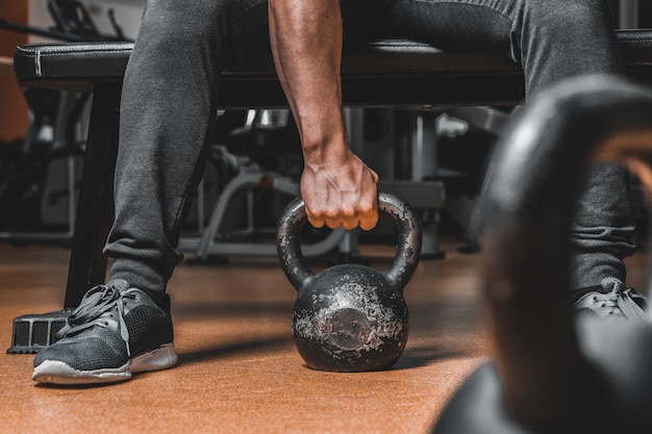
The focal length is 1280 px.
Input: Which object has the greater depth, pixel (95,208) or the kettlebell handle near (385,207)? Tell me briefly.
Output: Pixel (95,208) is farther.
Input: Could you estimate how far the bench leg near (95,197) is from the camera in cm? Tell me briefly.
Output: That's 183 cm.
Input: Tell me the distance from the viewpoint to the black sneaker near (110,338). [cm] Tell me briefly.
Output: Roughly 148 cm.
